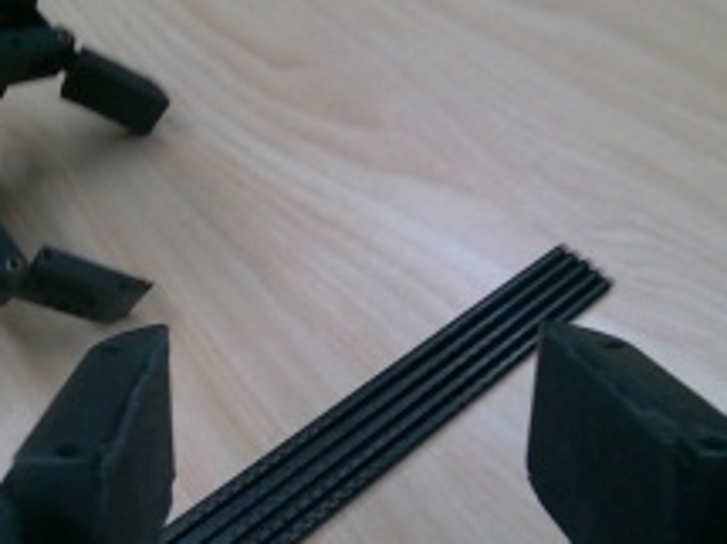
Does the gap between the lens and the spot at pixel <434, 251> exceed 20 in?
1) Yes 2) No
2
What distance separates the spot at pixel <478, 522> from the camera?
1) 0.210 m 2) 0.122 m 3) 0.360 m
1
